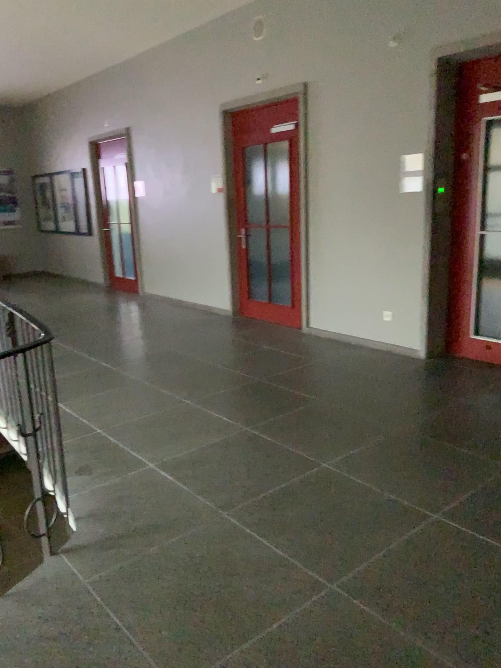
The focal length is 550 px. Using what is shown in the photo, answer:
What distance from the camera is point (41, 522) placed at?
2.35m

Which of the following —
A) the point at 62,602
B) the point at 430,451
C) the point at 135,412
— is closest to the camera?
the point at 62,602

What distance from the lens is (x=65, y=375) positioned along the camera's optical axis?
472 centimetres

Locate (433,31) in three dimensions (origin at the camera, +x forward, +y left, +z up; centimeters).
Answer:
(423, -140, 225)

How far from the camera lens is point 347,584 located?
6.82 ft

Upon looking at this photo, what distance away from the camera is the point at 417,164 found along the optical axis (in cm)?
451

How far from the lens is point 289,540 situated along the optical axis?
2.37 m

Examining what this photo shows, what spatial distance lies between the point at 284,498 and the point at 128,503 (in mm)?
761

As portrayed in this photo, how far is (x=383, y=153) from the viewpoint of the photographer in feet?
15.4

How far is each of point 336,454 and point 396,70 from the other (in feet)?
10.4

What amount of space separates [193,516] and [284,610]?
73 cm

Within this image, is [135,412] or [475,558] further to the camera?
[135,412]

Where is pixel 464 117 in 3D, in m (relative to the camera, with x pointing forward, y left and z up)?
(4.39, -1.70, 1.65)

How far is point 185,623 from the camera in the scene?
1.92 metres

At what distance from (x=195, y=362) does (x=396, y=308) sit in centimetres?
184

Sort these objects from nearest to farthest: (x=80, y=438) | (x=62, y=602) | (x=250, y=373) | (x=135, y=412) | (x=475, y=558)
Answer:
1. (x=62, y=602)
2. (x=475, y=558)
3. (x=80, y=438)
4. (x=135, y=412)
5. (x=250, y=373)

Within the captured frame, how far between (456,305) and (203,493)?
116 inches

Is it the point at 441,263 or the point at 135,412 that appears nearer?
the point at 135,412

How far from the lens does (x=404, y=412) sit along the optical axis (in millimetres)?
3684

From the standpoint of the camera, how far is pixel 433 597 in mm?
1995

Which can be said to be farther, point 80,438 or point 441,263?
point 441,263

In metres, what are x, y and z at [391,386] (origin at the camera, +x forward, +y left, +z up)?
(4.17, -1.07, -0.45)

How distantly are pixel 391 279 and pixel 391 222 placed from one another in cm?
50
